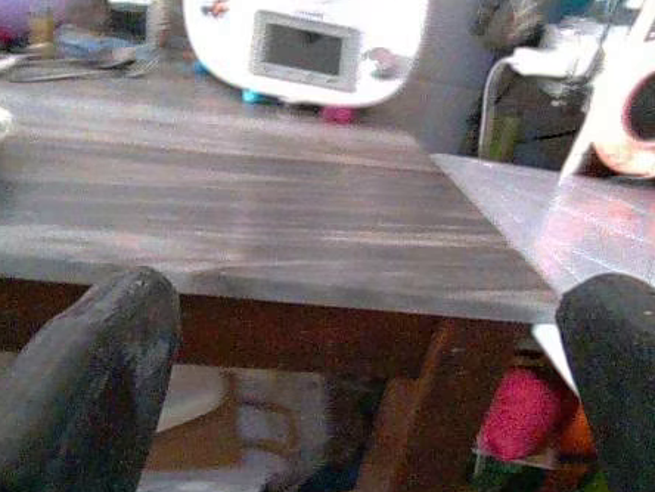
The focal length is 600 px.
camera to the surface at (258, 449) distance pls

798 millimetres

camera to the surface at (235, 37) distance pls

656 millimetres

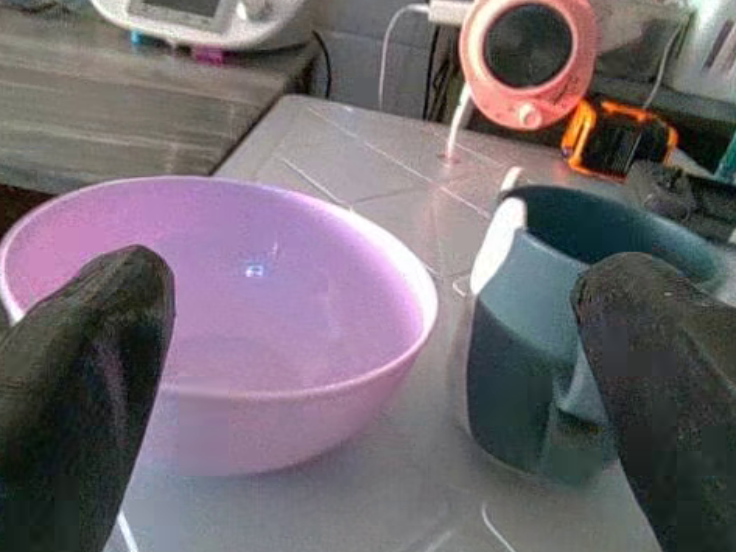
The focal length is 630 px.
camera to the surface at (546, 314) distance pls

193 millimetres

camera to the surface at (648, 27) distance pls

634 millimetres

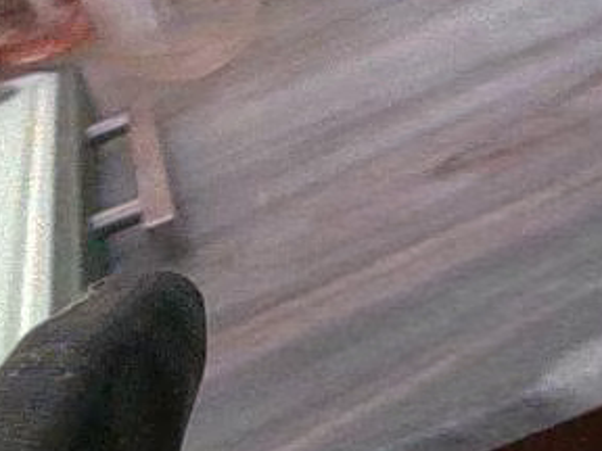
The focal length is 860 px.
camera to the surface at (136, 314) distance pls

85 millimetres

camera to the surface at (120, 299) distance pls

87 millimetres

